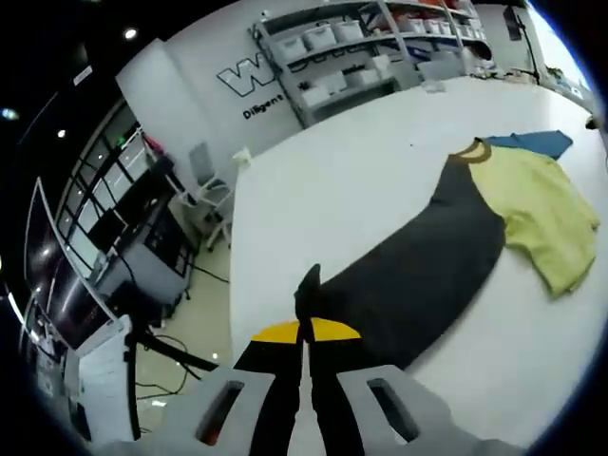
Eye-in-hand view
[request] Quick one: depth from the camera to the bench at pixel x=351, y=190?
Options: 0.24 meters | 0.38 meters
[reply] 0.38 meters
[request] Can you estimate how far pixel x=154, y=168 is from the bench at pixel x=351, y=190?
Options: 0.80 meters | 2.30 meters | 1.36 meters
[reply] 2.30 meters
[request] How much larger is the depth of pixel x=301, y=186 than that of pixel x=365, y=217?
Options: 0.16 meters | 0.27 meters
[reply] 0.16 meters
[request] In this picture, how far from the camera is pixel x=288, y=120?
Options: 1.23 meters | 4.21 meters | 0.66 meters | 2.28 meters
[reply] 2.28 meters
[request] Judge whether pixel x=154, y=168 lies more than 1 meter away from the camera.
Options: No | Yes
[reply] Yes
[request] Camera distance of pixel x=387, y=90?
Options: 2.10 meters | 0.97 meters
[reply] 2.10 meters
